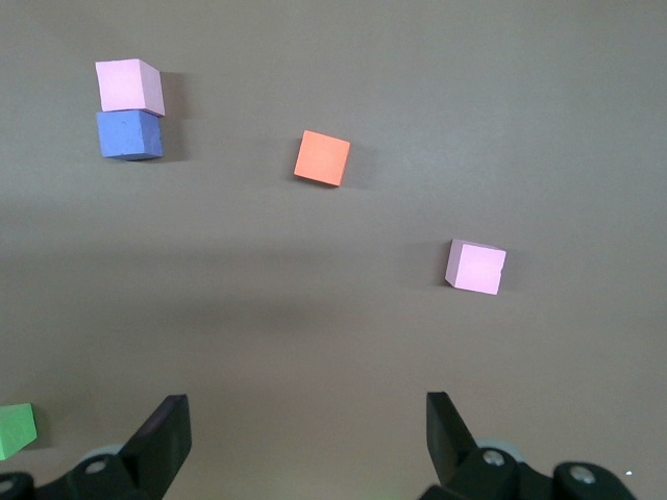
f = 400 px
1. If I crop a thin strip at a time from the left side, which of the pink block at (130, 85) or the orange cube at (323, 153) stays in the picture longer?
the orange cube
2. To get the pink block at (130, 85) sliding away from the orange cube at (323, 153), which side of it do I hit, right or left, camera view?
right
